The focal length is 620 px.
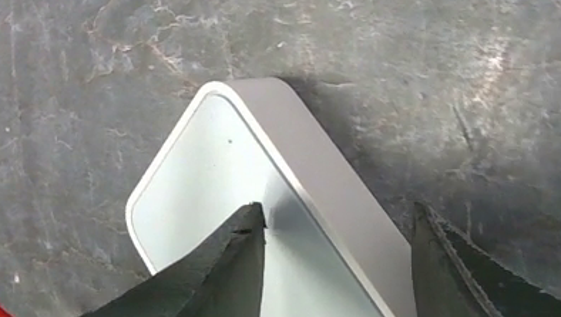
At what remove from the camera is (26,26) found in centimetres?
26.9

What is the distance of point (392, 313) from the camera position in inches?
5.37

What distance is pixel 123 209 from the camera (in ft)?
0.792

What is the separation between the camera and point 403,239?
153mm

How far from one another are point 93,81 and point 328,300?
0.457ft

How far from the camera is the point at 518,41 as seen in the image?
0.423ft

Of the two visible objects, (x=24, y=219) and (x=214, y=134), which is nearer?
(x=214, y=134)

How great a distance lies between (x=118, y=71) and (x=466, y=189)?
0.458ft

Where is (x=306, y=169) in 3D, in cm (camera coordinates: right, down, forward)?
(0.7, 0.3, 15.3)

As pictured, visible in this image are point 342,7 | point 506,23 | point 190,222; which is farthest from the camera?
point 190,222

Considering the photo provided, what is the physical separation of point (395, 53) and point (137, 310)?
0.304 ft

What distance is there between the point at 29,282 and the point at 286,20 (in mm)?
202

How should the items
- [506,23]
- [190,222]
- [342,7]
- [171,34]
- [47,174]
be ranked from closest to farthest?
1. [506,23]
2. [342,7]
3. [190,222]
4. [171,34]
5. [47,174]

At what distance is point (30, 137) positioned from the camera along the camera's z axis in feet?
0.918

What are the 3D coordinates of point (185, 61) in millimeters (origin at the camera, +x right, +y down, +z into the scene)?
(-30, -32, 204)

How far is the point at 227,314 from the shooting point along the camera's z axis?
0.101m

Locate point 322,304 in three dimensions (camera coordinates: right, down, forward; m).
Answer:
(0.011, 0.035, 0.149)

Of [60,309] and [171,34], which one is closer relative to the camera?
[171,34]

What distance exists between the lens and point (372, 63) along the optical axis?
15.5 centimetres

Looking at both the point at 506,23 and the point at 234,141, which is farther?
the point at 234,141

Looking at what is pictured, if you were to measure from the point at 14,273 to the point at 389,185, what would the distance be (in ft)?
0.737

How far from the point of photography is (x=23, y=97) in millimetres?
280

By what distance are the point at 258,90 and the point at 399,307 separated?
0.066 meters
